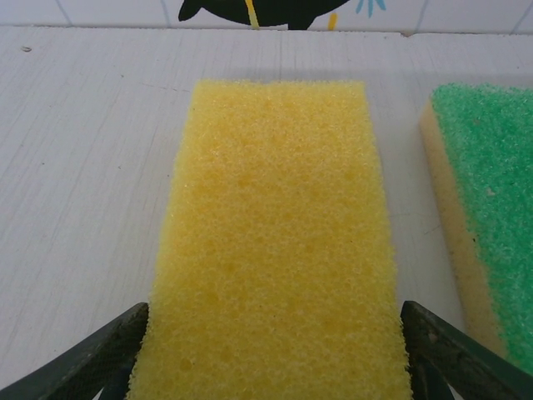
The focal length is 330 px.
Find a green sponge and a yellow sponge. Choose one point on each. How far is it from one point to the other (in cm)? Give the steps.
Green sponge: at (476, 128), depth ≈ 11.6 cm
Yellow sponge: at (272, 302), depth ≈ 8.3 cm
Gap in the image plane ≈ 9.0 cm
Depth gap = 11.6 - 8.3 = 3.3 cm
Straight-line distance = √(gap in the image plane² + depth gap²) = √(9.0² + 3.3²) = 9.6 cm
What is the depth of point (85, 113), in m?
0.149
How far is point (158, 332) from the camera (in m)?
0.079
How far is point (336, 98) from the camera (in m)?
0.124
